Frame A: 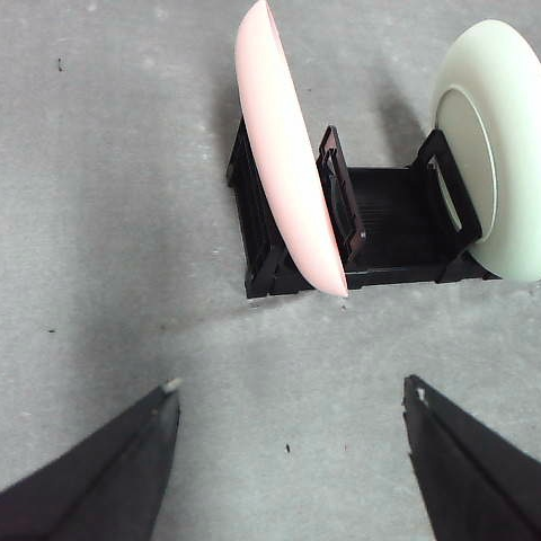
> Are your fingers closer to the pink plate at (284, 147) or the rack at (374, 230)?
The pink plate.
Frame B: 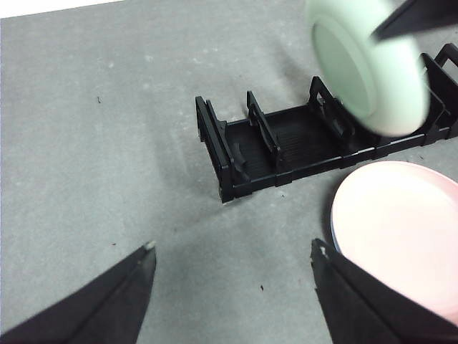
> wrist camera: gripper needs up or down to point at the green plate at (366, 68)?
Up.
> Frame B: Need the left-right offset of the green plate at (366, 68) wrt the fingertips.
4.3 inches to the right.
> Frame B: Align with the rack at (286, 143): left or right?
Right.
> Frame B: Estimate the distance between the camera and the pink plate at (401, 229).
Approx. 15.9 inches.
